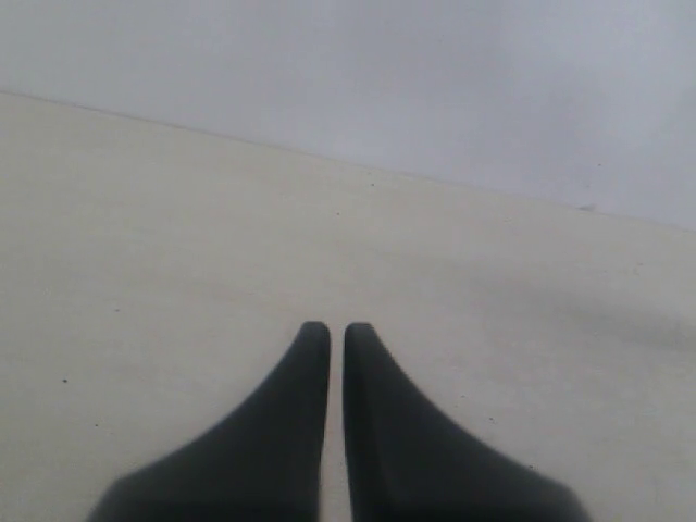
Query: Need the closer of the spot at (313, 201) and the spot at (465, 190) to the camera.
Result: the spot at (313, 201)
Query: Estimate how far from the lens the spot at (193, 168) is. (Unit: centimeters) Round it.
Result: approx. 59 centimeters
Query: Which sits closer to the camera, the spot at (185, 149) or the spot at (240, 309), in this frame?
Result: the spot at (240, 309)
Query: Can you tell if the spot at (317, 415) is more than 16 centimeters away from the camera? (yes/no)
Result: no
Query: depth of the spot at (91, 448)
(Unit: centimeters) Round it.
Result: approx. 29 centimeters
Query: Distance, the spot at (240, 309) to the spot at (193, 168)? (Unit: centimeters) Round it.
Result: approx. 24 centimeters
